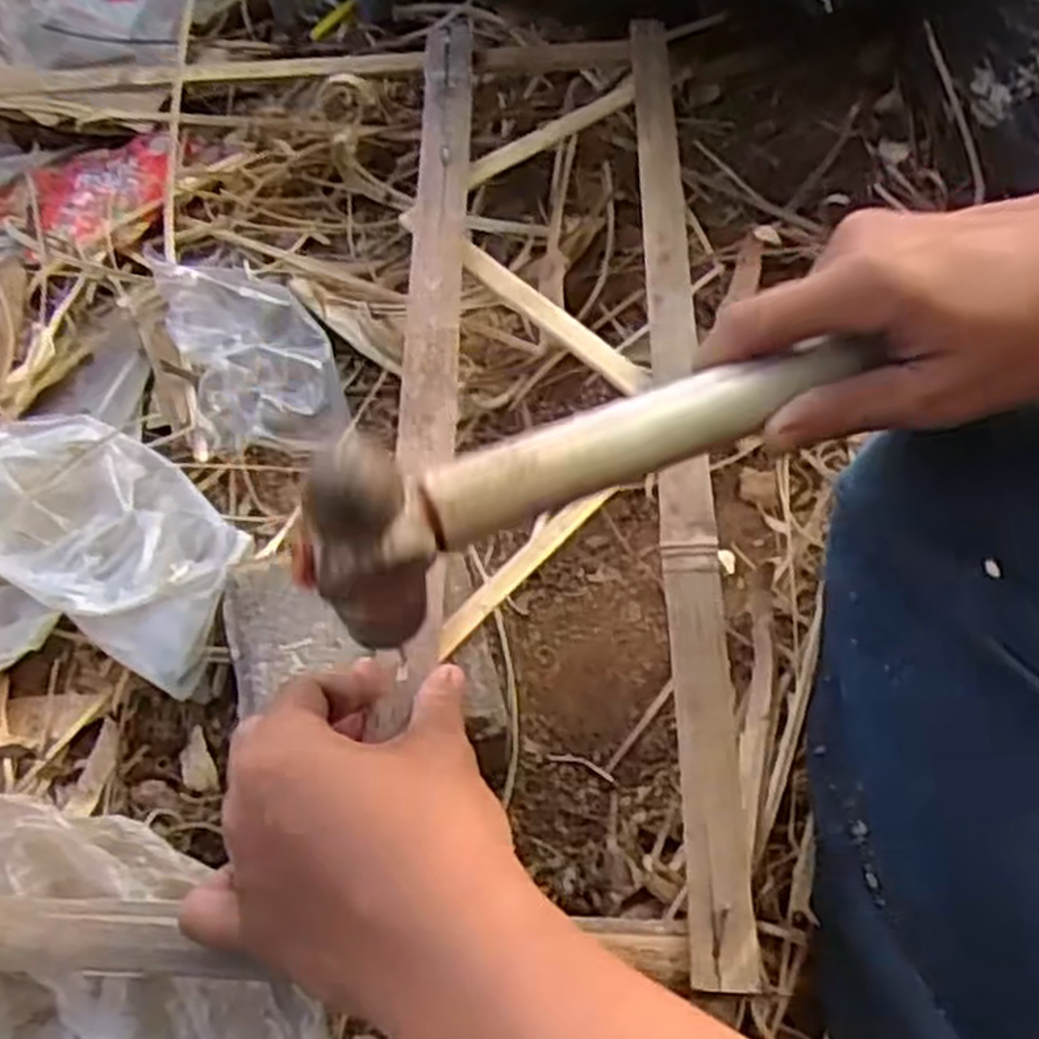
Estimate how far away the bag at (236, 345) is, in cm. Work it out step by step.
Opposite edges: (150, 257), (346, 428)
Real size ≈ 13.3 cm
Size in the image = √((346 - 150)² + (428 - 257)²) = 260 px
Focal length ≈ 1000 px
Depth = focal length × real size / size in the image = 1000 × 13.3 / 260 = 51.2 cm
